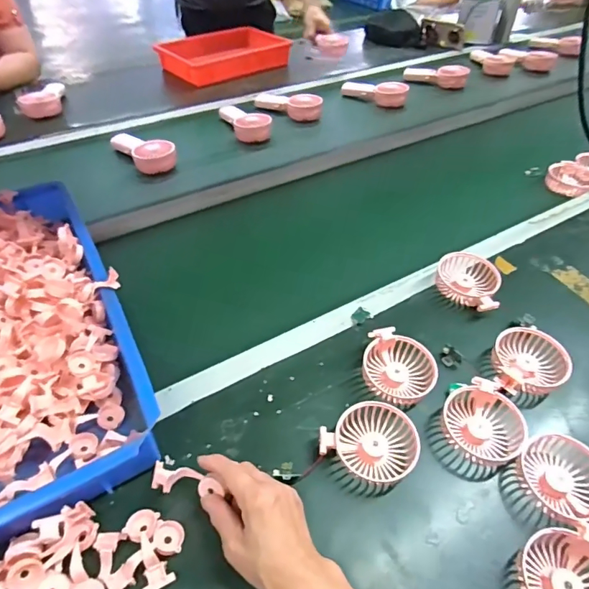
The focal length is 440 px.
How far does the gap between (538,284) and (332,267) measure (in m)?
0.343

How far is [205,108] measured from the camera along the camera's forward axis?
114.5 centimetres

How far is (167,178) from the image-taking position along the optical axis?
91.9cm

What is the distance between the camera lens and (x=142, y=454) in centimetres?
46.5

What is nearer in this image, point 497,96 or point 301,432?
point 301,432

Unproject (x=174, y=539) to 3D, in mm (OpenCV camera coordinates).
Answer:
(-117, 240, 429)

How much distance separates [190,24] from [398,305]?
1403 mm

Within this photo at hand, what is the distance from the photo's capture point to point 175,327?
78.5cm

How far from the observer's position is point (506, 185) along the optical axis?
92.0 cm

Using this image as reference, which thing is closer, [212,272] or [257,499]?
[257,499]

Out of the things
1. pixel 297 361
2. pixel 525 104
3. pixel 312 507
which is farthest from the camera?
pixel 525 104

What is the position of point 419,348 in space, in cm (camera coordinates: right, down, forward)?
(15.9, 6.8, 56.6)

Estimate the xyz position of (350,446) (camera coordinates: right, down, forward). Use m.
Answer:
(0.062, 0.171, 0.497)

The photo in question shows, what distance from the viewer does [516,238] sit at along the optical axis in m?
0.766

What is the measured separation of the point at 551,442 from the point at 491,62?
1250 mm

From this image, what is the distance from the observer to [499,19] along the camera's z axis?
1.460m

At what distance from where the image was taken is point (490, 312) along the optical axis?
0.646 metres

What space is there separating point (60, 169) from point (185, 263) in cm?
36.7

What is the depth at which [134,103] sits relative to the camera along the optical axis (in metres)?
1.315

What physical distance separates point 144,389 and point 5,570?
0.622 ft

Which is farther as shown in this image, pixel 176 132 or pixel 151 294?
pixel 176 132

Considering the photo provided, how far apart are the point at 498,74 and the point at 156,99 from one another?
3.419ft

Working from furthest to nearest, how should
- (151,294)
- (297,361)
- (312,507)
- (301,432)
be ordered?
1. (151,294)
2. (297,361)
3. (301,432)
4. (312,507)
